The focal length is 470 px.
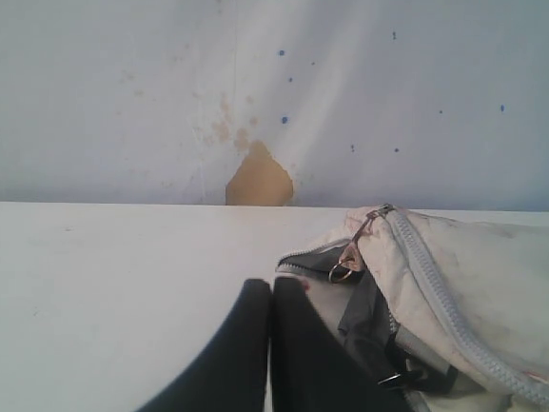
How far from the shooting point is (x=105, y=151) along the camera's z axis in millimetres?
743

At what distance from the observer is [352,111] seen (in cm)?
72.6

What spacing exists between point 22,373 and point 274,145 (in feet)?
1.534

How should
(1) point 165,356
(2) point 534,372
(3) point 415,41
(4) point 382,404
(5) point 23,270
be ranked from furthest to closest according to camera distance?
(3) point 415,41
(5) point 23,270
(1) point 165,356
(2) point 534,372
(4) point 382,404

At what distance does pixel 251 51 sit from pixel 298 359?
655 mm

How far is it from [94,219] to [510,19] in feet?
2.197

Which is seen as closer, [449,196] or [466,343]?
[466,343]

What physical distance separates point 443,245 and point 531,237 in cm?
7.6

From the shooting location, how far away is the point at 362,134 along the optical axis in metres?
0.743

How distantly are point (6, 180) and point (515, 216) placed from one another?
0.823 meters

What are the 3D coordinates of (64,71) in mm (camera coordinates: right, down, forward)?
(-313, -200, 687)

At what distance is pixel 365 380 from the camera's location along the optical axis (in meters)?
0.076

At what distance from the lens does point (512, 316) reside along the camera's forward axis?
314 mm

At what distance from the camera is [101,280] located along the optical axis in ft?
1.774

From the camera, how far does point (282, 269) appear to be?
53.3cm

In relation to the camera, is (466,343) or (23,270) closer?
(466,343)

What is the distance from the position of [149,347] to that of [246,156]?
1.253ft

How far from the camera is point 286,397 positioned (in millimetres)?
81

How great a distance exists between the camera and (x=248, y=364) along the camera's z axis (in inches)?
3.07

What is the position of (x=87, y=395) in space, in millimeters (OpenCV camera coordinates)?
(-151, 152, 387)

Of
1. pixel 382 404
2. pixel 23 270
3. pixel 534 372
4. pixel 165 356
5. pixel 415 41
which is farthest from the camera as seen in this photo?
pixel 415 41

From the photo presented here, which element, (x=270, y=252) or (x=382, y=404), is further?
(x=270, y=252)

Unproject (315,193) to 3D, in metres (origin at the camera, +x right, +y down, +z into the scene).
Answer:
(0.069, -0.021, 0.784)
